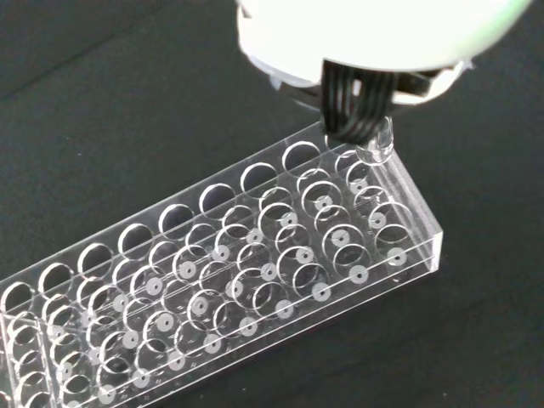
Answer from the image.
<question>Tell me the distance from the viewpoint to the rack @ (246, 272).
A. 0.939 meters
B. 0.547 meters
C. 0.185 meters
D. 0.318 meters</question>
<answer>D.</answer>
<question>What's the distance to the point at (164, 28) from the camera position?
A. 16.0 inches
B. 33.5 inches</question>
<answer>A.</answer>
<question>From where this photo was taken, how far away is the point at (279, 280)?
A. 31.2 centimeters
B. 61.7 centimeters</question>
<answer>A.</answer>
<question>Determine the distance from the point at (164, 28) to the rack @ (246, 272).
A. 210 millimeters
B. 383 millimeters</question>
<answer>A.</answer>
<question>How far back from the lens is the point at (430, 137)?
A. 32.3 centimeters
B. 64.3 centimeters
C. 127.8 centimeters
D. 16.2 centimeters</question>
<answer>A.</answer>
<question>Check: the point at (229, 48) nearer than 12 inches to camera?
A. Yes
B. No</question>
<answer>B.</answer>
